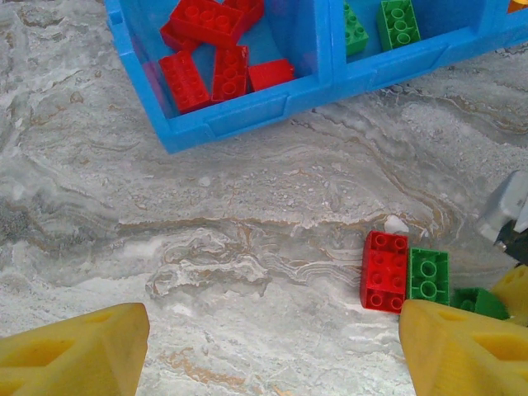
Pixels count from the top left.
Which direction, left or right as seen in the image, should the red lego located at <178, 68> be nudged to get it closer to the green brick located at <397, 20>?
right
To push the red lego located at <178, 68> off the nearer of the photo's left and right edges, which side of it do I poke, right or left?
right
